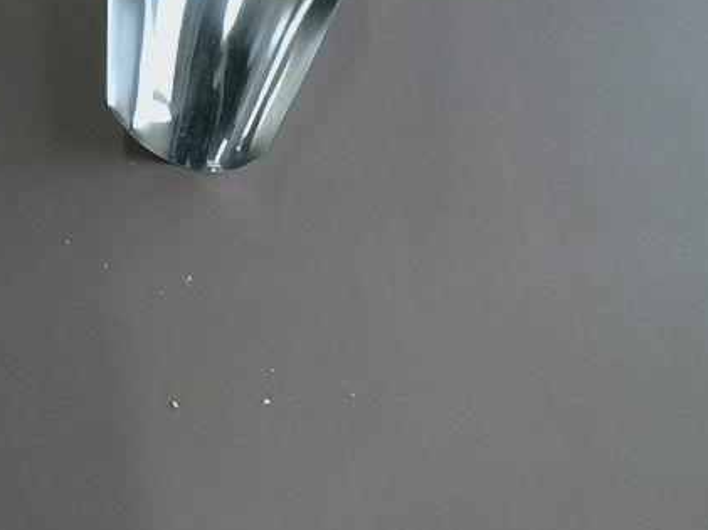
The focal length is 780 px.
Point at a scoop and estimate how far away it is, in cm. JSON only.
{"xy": [219, 24], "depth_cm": 30.7}
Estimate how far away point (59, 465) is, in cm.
33.3
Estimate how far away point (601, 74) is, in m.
0.337
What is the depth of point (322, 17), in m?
0.317
